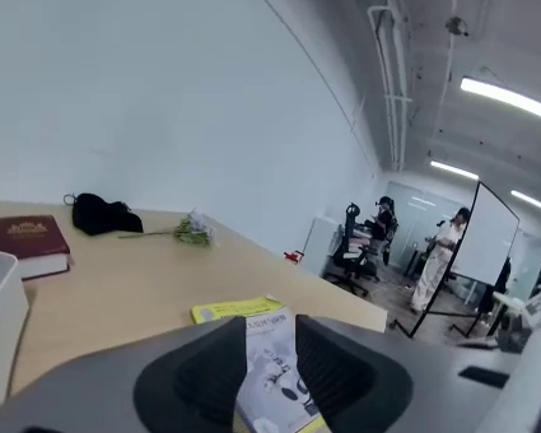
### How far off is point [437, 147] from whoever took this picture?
About 413.0 cm

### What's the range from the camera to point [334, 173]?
About 251.4 cm

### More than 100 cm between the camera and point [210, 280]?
No

